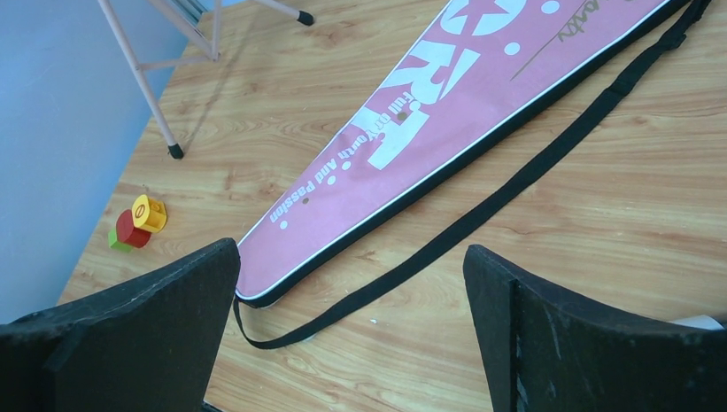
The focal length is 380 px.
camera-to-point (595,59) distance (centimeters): 36.6
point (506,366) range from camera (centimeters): 10.4
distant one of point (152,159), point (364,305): point (152,159)
